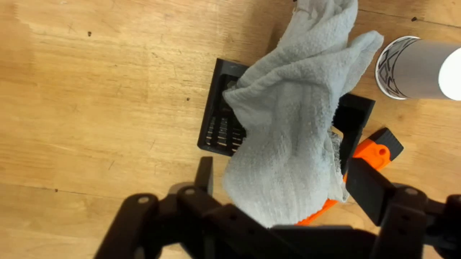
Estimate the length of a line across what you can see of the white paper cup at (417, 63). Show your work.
True size: about 7.1 cm
Opposite edges: (417, 98), (418, 37)
Apparent size = sqrt((418 - 417)^2 + (98 - 37)^2) = 61 px
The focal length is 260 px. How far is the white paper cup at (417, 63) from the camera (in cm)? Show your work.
Depth = focal length * true size / apparent size = 260 * 7.1 / 61 = 30.3 cm
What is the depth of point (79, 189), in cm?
38.9
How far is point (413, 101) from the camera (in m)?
0.349
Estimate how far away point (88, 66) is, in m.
0.339
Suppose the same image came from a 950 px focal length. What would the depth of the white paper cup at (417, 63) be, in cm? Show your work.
Depth = focal length * true size / apparent size = 950 * 7.1 / 61 = 110.6 cm
